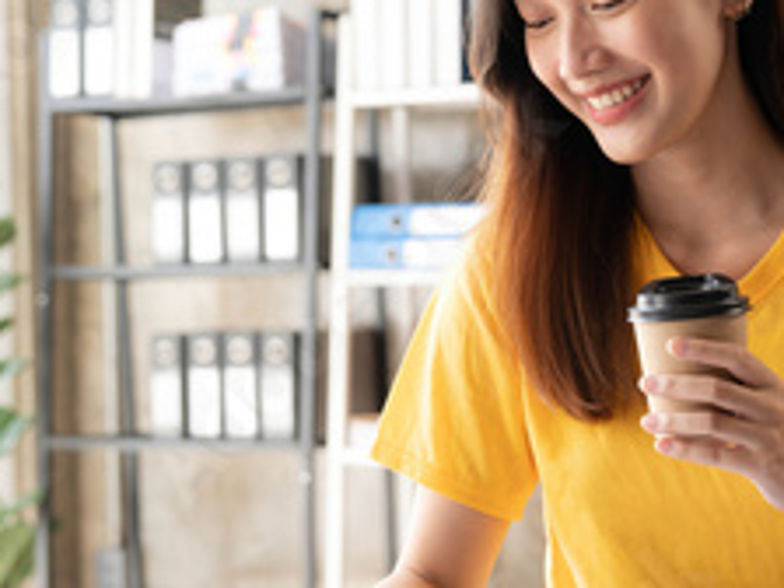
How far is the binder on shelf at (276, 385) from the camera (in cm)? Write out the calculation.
Edge pixels: (279, 331), (279, 440)
Real size ≈ 25.5 cm
Size in pixels = 440 − 331 = 109 px
Focal length ≈ 1680 px
Distance from the camera = focal length × real size / size in pixels = 1680 × 25.5 / 109 = 393.0 cm
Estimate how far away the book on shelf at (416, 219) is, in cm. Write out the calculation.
Edge pixels: (351, 221), (478, 219)
Real size ≈ 28.3 cm
Size in pixels = √((478 − 351)² + (221 − 219)²) = 127 px
Distance from the camera = focal length × real size / size in pixels = 1680 × 28.3 / 127 = 374.4 cm
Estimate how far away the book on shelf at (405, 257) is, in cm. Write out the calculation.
Edge pixels: (349, 256), (459, 254)
Real size ≈ 24.5 cm
Size in pixels = √((459 − 349)² + (256 − 254)²) = 110 px
Distance from the camera = focal length × real size / size in pixels = 1680 × 24.5 / 110 = 374.2 cm
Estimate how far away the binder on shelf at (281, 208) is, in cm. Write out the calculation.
Edge pixels: (281, 154), (281, 261)
Real size ≈ 24.6 cm
Size in pixels = 261 − 154 = 107 px
Distance from the camera = focal length × real size / size in pixels = 1680 × 24.6 / 107 = 386.2 cm
